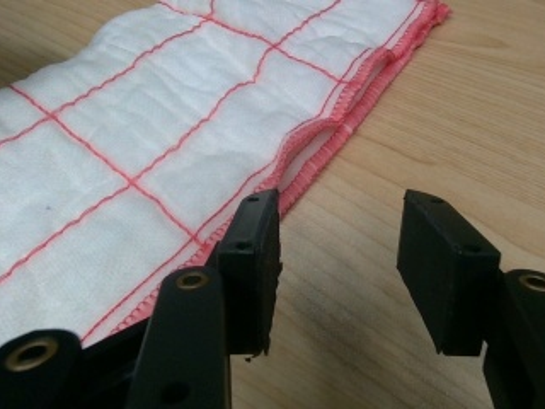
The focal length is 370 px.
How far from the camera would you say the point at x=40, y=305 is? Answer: 12.1 cm.
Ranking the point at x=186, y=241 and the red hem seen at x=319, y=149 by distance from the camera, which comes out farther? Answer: The red hem seen at x=319, y=149.
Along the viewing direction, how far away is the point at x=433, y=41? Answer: 18.6 cm.
